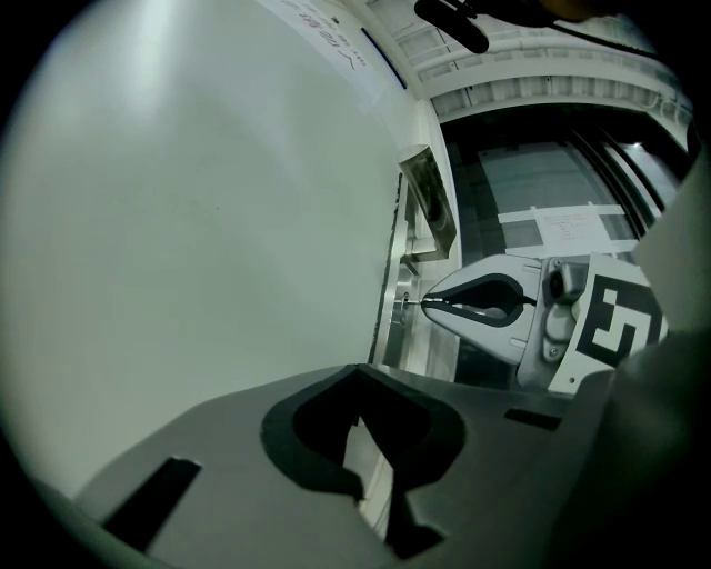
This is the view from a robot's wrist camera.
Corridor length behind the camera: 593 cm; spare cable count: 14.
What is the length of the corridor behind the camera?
The corridor behind the camera is 593 cm long.
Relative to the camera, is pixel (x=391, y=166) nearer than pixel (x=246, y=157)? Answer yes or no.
no
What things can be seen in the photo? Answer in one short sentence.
In view are a pale door with a metal handle and lock, two grippers, a black and white marker, a dark window with paper taped to it, and a white ceiling.
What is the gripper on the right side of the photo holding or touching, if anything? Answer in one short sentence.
It is holding a small, thin metal object, which looks like a key, at the lock on the door.
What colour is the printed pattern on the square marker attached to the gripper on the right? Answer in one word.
Black
